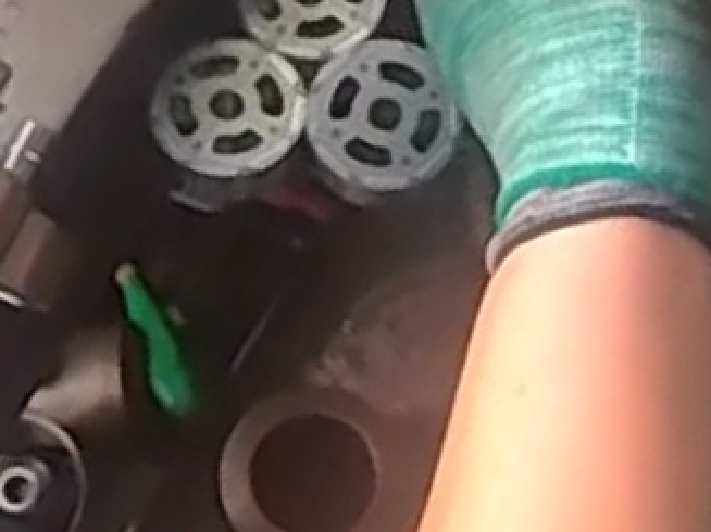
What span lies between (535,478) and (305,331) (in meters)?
0.55

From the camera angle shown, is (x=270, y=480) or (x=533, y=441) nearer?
(x=533, y=441)

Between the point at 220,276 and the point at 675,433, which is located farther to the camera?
the point at 220,276

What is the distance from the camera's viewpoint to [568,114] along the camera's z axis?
40.6 centimetres

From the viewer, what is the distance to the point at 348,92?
54.6 cm

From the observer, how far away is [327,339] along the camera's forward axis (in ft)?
3.04

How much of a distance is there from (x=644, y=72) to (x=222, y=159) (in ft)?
0.59

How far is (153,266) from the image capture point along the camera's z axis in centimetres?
91.5

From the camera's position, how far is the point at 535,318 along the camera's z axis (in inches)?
15.53

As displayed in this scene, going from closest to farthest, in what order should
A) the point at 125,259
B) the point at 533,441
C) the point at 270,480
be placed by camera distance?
the point at 533,441 → the point at 270,480 → the point at 125,259

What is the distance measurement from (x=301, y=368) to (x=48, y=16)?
0.43 metres

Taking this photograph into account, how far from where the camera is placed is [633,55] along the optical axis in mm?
404

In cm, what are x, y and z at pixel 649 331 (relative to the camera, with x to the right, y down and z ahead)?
(7.0, 1.6, 39.1)

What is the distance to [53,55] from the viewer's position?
0.51 metres

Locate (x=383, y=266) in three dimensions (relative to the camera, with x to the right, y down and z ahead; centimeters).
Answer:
(1.6, 0.0, 94.1)

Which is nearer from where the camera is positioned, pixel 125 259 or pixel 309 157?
pixel 309 157

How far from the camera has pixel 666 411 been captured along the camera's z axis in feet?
1.27

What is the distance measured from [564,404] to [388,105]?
0.600ft

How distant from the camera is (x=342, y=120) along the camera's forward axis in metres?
0.54

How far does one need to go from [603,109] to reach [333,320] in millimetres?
539

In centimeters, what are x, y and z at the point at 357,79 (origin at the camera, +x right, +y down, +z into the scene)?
(0.1, -6.3, 54.7)

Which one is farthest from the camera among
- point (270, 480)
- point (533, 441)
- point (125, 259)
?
point (125, 259)

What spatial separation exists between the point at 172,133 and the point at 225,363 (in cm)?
36.3
